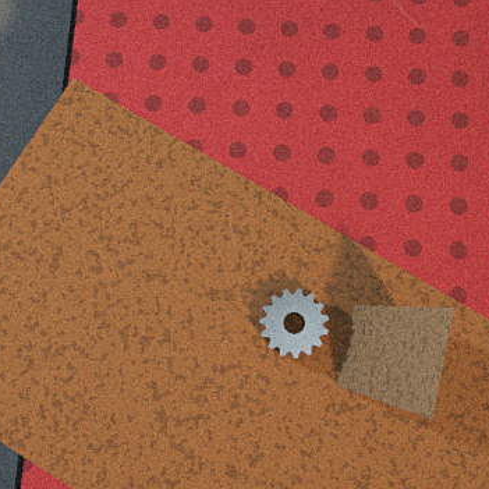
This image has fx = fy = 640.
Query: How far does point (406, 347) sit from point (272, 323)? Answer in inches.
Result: 3.4
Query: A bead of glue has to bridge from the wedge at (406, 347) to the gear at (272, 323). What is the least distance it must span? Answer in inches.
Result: 0.6
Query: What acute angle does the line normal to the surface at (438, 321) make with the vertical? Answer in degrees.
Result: 73
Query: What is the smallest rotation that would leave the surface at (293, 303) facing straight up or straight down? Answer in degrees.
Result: 0
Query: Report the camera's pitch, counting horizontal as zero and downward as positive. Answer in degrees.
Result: 81
